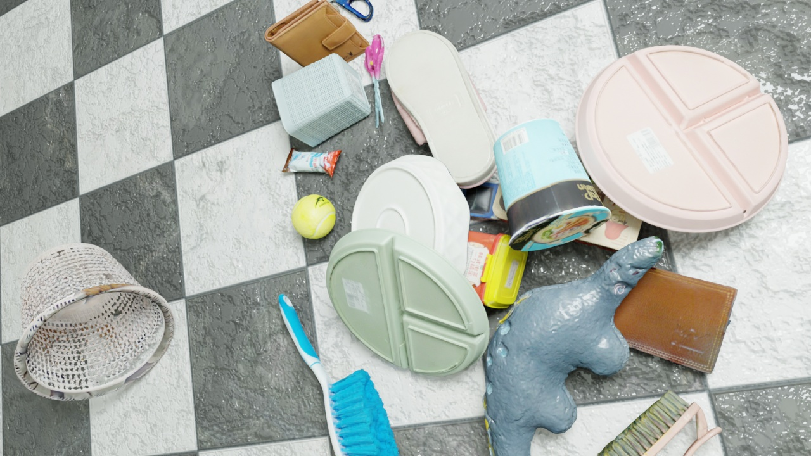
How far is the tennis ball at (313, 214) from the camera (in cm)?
85.9
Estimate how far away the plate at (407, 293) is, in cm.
72.2
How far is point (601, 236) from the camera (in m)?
0.669
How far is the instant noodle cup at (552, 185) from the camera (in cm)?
63.6
